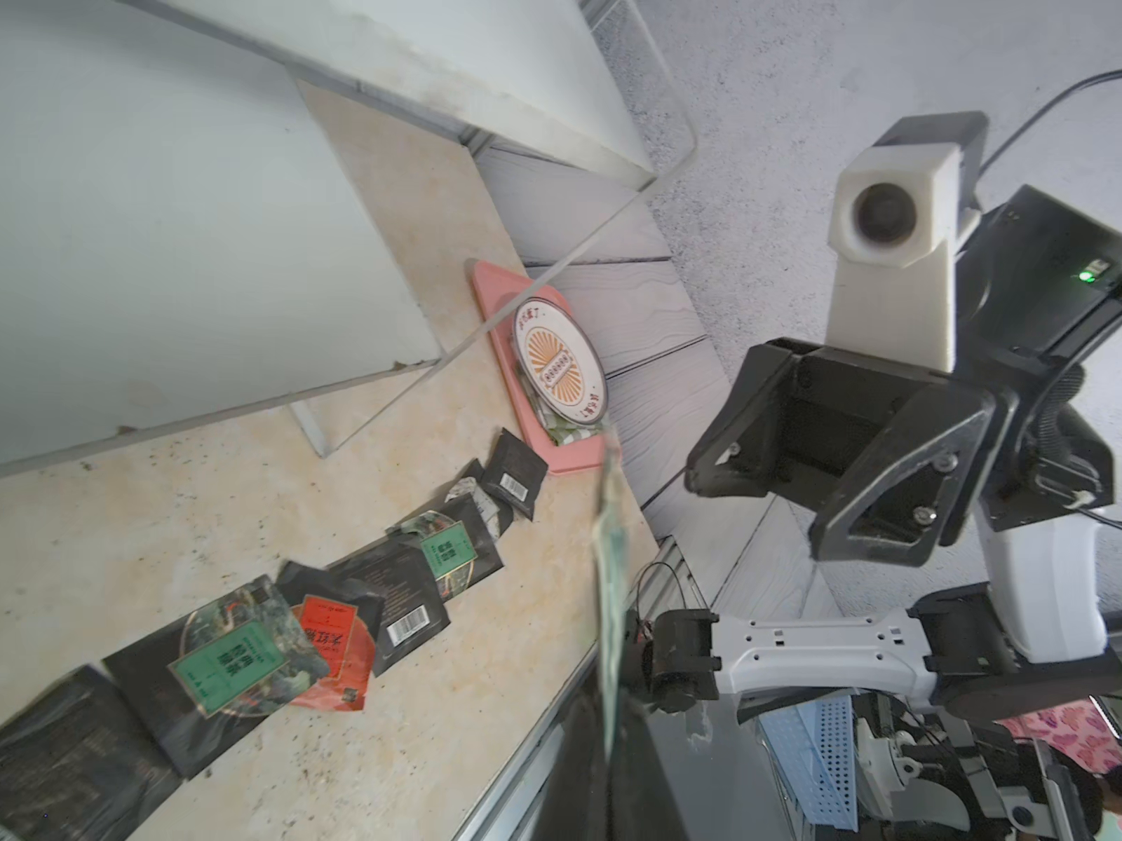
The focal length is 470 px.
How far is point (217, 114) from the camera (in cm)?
23.9
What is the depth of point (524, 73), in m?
0.13
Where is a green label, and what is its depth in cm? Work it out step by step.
Pixel: (219, 670)
Opposite edges: (213, 640), (247, 689)
Size in pixels = sqrt((247 - 213)^2 + (689 - 640)^2) = 60 px
Physical size: about 3.5 cm
Depth = focal length * physical size / size in pixels = 470 * 3.5 / 60 = 27.4 cm
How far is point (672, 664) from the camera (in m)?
0.48
